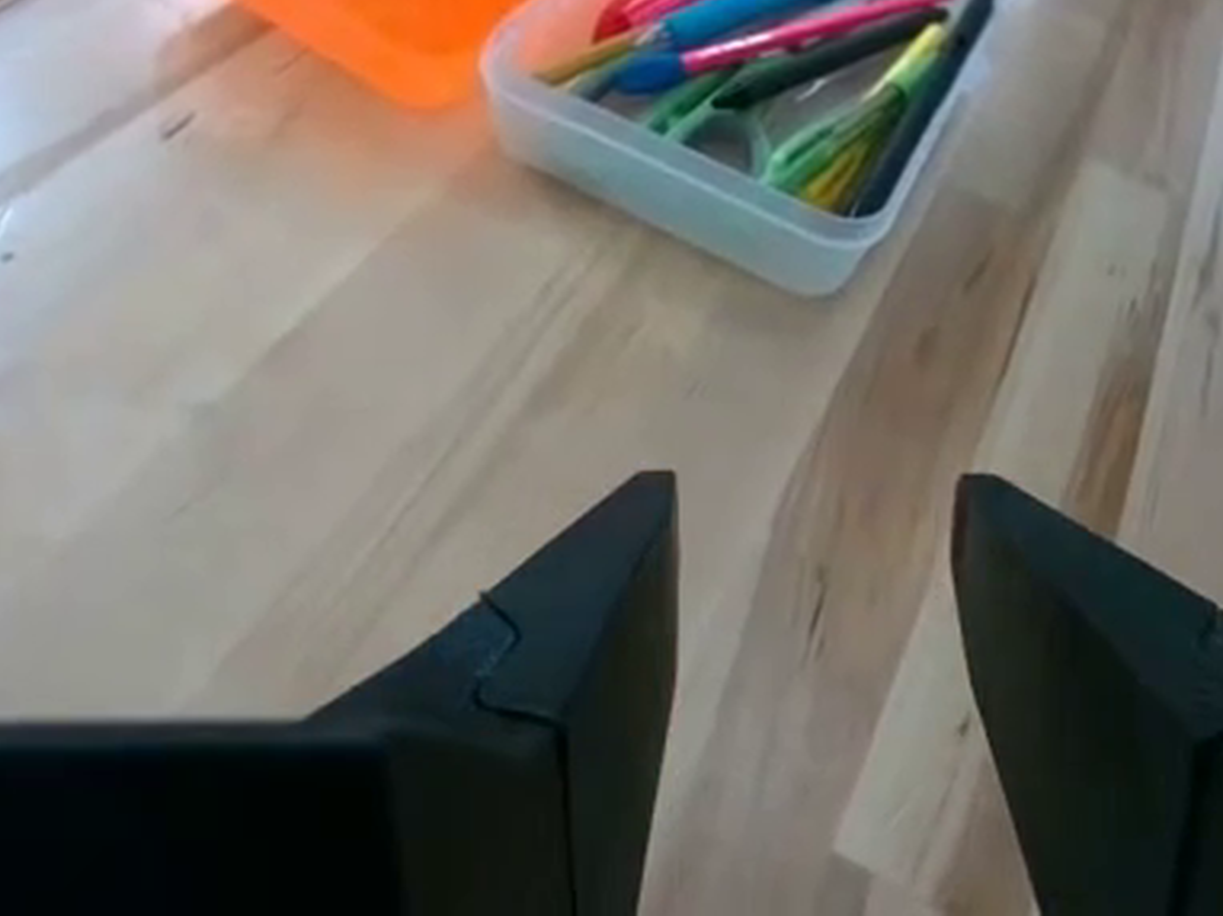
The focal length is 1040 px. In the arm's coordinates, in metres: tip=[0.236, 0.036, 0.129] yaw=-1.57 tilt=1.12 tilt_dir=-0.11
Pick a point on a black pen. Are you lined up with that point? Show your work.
Black pen: pixel (962, 40)
Going straight down, the gripper lands at: (648, 904)
Offset right in the image ≈ 0.092 m
Offset up in the image ≈ 0.281 m
Image right, in the arm's axes = (cos(yaw), sin(yaw)) = (cos(-1.57), sin(-1.57)) = (0.001, -1.000)
Image up, in the arm's axes = (-sin(yaw), cos(yaw)) = (1.000, 0.001)
Move = offset right × image right + offset up × image up = 0.092 × (0.001, -1.000) + 0.281 × (1.000, 0.001) = (0.281, -0.092) m
New position = tip + move = (0.236, 0.036) + (0.281, -0.092) = (0.517, -0.056) m
Distance to move = √(0.281² + (-0.092)²) = 0.296 m
Lined up (within 0.02 m)? 0.296 ≥ 0.02, so no
